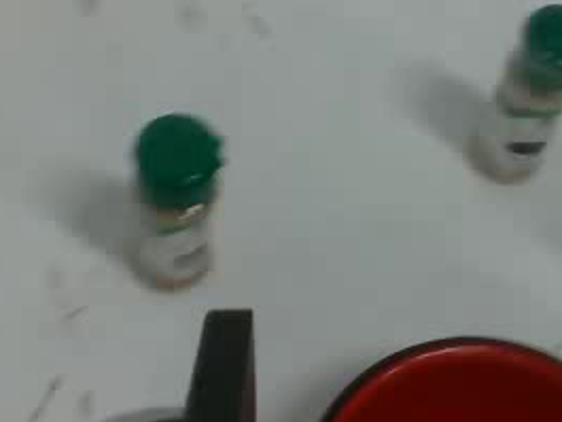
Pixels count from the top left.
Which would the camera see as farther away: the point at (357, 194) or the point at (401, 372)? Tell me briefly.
It's the point at (357, 194).
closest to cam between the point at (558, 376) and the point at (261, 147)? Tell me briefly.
The point at (558, 376), it seems.
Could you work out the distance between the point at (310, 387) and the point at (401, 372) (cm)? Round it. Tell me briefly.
That's roughly 7 cm.
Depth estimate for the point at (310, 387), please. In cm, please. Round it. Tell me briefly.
60 cm or so.
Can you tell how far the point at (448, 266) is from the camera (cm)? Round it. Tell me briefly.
Looks like 63 cm.
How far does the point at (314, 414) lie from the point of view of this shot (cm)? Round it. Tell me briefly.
59 cm.
